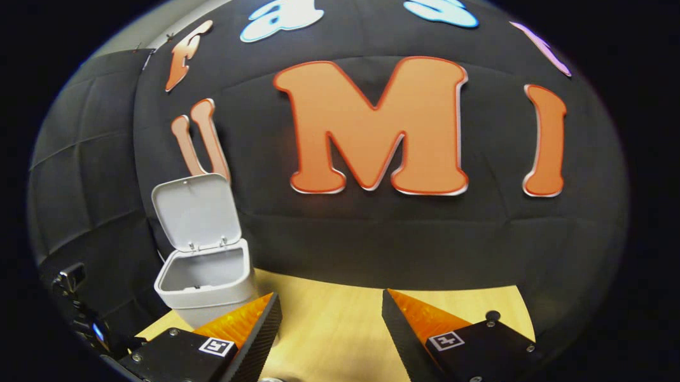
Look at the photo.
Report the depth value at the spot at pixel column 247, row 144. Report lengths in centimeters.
~49.6 centimetres
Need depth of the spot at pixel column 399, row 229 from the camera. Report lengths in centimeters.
~49.0 centimetres
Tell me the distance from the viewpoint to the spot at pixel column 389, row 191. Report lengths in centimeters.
~45.3 centimetres
